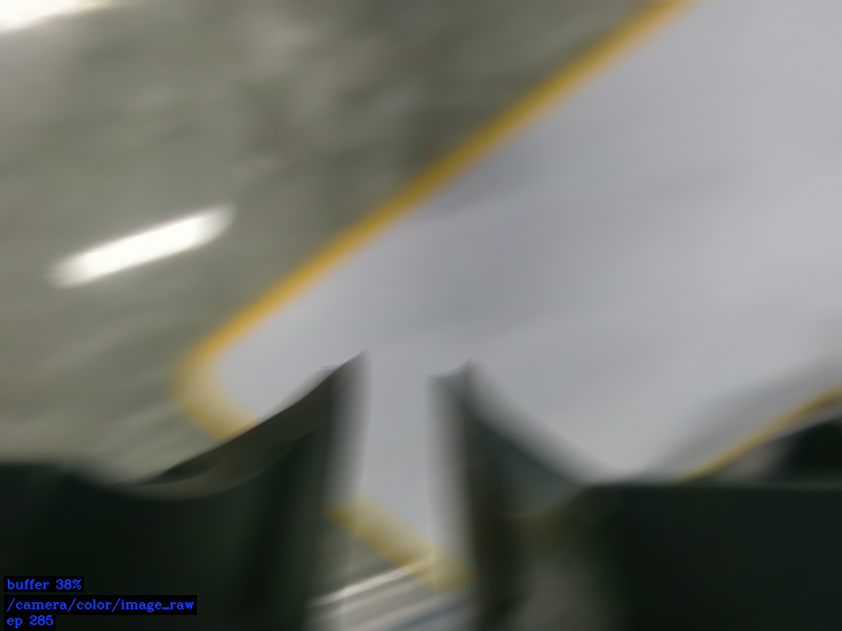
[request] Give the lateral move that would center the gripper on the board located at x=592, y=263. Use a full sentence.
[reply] With respect to the gripper tips, the lateral displacement of the board located at x=592, y=263 is 0.086 m to the right.
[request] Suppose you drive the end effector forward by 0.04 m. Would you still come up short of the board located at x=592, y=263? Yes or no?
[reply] yes
